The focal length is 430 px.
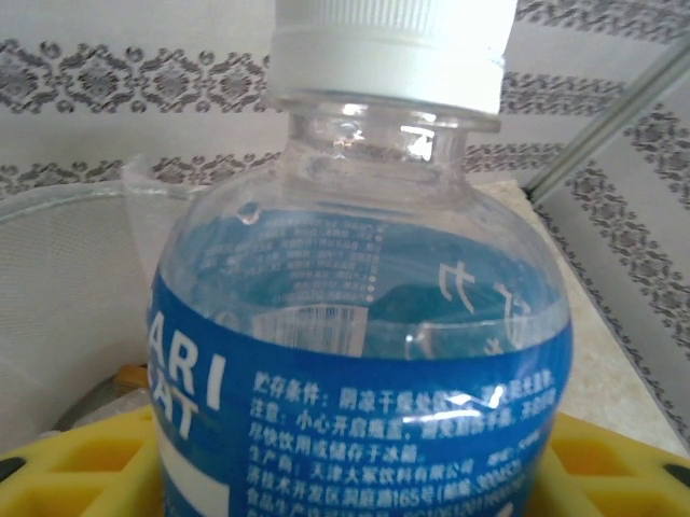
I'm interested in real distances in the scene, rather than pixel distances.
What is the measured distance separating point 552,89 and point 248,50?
1.485 feet

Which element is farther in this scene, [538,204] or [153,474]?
[538,204]

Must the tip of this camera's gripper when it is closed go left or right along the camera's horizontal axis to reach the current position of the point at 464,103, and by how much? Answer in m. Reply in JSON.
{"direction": "right", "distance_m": 0.017}

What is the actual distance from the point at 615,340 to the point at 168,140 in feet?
2.409

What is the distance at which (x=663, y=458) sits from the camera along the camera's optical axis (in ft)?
0.213

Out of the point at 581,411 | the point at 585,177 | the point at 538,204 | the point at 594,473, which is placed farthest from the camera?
the point at 538,204

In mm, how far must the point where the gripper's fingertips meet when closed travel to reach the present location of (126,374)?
381

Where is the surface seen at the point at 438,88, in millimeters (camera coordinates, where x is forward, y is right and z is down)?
(61, 14, -25)

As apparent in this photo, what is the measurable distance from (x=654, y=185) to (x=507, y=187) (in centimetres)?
23.0

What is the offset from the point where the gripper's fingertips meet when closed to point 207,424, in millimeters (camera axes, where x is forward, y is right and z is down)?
(-44, -16, -15)

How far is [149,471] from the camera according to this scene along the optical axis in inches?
2.49

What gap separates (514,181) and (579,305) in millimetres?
265

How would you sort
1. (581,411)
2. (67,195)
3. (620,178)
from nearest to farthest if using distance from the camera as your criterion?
(67,195) < (581,411) < (620,178)

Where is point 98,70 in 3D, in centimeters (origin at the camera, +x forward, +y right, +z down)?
(35.3, -20.1, -16.1)

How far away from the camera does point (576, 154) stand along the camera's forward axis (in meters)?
0.769

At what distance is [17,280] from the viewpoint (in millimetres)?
232

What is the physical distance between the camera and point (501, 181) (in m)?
0.810

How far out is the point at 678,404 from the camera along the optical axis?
69.7cm

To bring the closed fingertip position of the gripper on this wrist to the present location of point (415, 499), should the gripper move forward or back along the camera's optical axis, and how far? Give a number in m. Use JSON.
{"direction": "back", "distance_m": 0.046}

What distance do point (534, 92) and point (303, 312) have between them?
0.659m

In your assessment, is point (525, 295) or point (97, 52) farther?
point (97, 52)

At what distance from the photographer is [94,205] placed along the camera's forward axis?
9.00 inches

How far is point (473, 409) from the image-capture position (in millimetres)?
49

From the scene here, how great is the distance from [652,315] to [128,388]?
2.622 feet

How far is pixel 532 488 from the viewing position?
2.44 inches

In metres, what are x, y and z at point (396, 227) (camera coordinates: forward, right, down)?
(0.060, 0.008, -0.005)

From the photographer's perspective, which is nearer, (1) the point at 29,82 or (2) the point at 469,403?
(2) the point at 469,403
